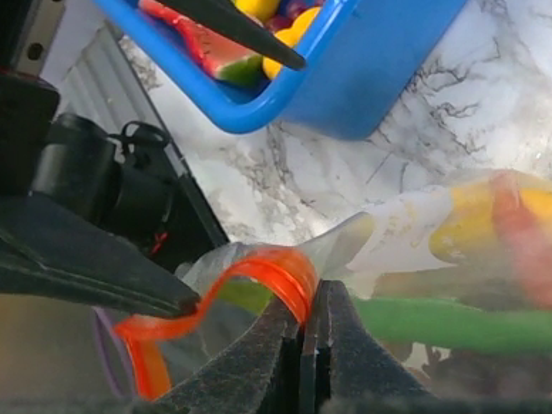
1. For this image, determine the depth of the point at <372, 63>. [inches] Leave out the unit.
15.6
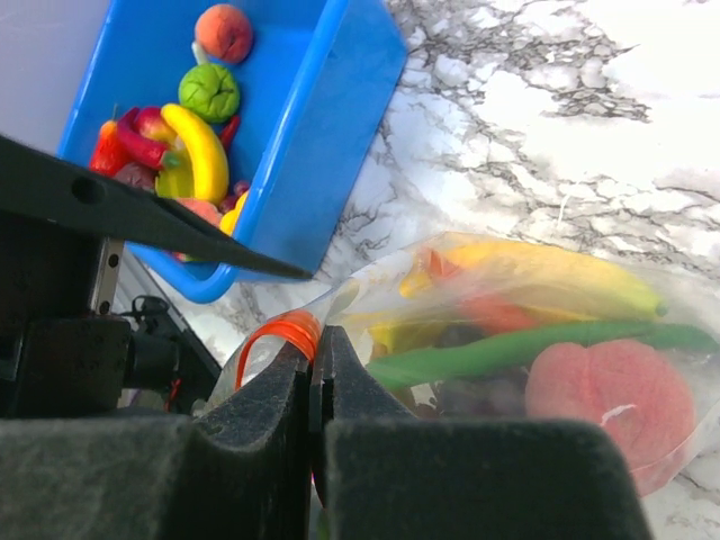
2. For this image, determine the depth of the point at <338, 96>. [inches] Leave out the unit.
15.0
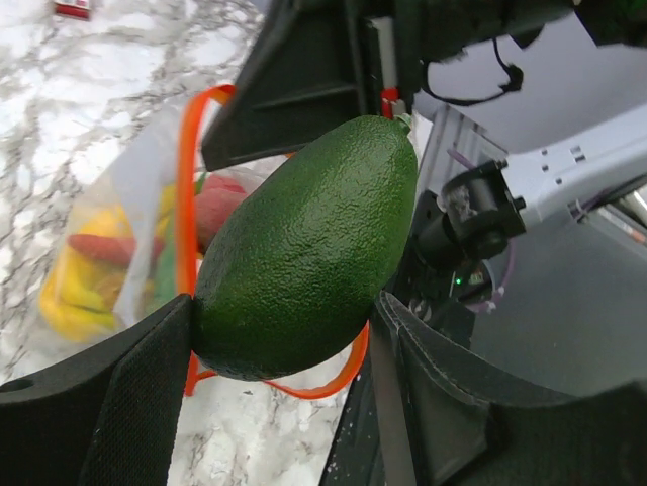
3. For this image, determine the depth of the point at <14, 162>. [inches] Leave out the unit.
15.6
